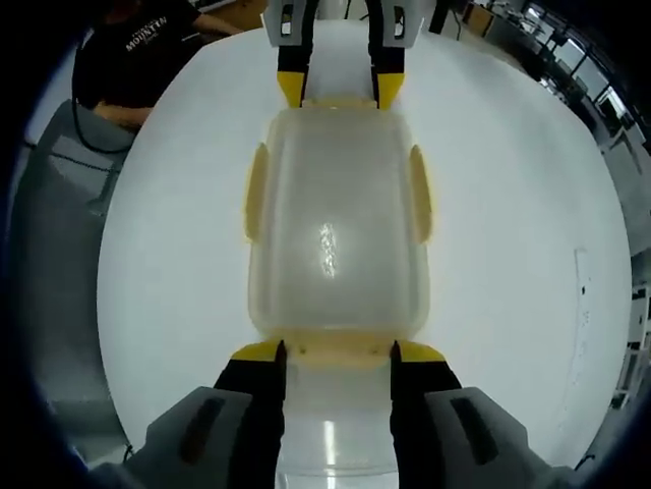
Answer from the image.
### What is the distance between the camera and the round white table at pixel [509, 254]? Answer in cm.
Somewhere near 13.3 cm.

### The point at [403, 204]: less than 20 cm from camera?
yes

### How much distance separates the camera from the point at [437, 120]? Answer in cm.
Roughly 16.2 cm from the viewpoint.

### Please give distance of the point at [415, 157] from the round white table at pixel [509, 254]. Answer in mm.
Somewhere around 110 mm.

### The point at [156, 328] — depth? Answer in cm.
12.2 cm, roughly.

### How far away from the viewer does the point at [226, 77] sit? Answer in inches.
The camera is 7.3 in from the point at [226, 77].

